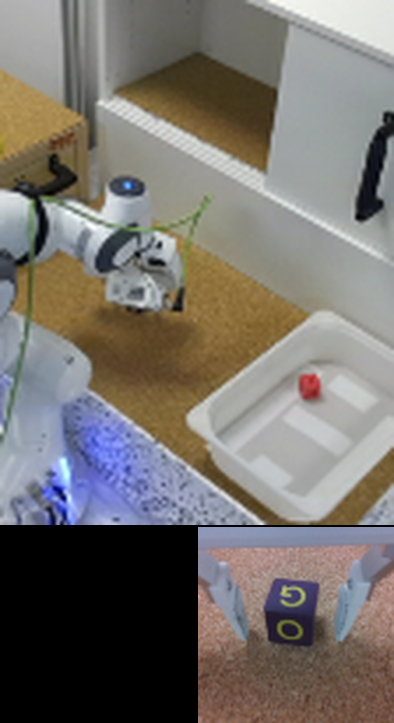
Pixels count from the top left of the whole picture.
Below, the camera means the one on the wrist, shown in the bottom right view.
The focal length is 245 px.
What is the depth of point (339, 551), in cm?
26.8
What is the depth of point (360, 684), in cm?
16.7
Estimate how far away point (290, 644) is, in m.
0.186
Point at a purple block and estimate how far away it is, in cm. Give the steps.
Position in the image: (292, 612)
Edge pixels: (286, 641), (294, 581)
Span in pixels = sqrt((294 - 286)^2 + (641 - 581)^2) = 61 px
Physical span: about 4.4 cm
Depth = focal length * physical span / span in pixels = 245 * 4.4 / 61 = 17.7 cm
